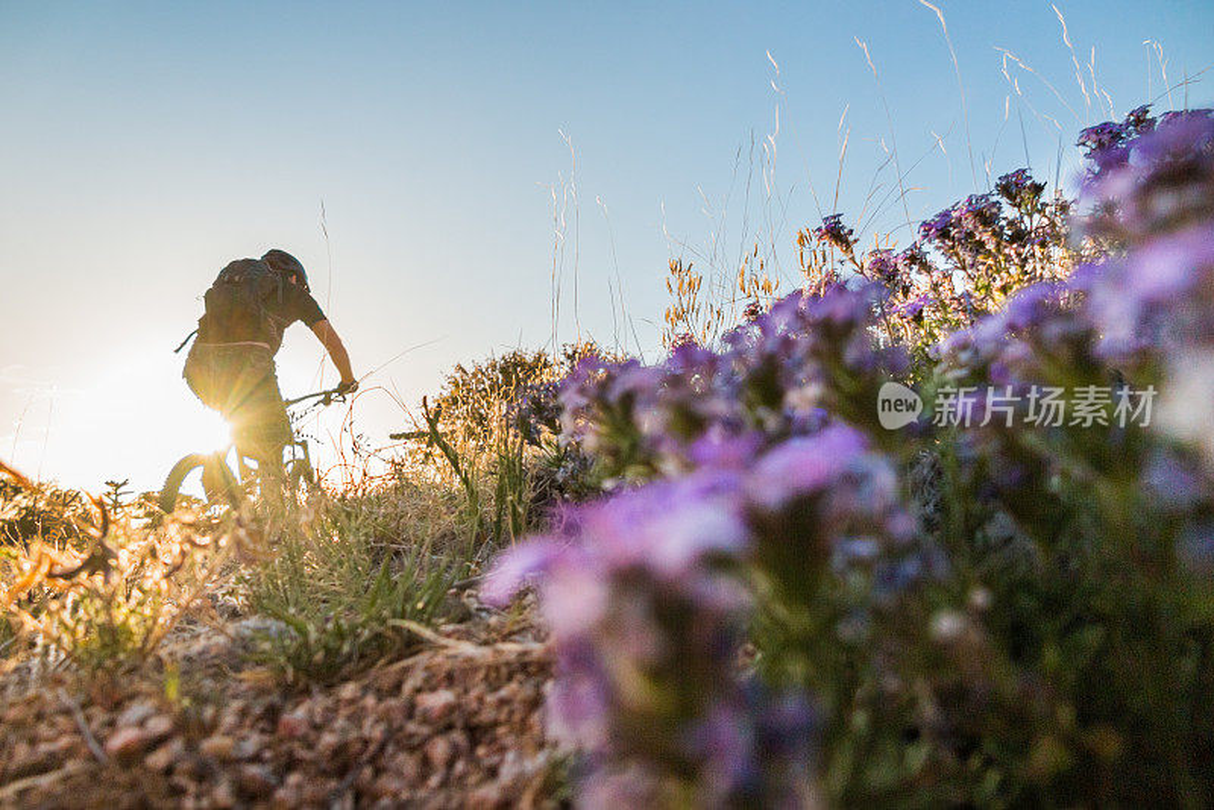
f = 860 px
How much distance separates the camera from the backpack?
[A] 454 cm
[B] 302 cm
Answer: [A]
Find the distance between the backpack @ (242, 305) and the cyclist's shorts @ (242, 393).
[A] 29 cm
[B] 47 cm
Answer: [B]
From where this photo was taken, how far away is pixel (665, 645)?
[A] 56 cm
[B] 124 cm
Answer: [B]
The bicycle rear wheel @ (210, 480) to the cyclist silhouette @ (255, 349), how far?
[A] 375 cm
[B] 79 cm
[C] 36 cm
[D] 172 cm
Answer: [B]
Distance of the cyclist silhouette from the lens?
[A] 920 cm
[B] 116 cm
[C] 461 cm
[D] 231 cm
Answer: [C]
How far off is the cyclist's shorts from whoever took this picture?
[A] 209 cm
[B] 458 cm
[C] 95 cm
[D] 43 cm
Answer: [B]
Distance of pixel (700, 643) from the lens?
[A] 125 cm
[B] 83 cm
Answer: [A]
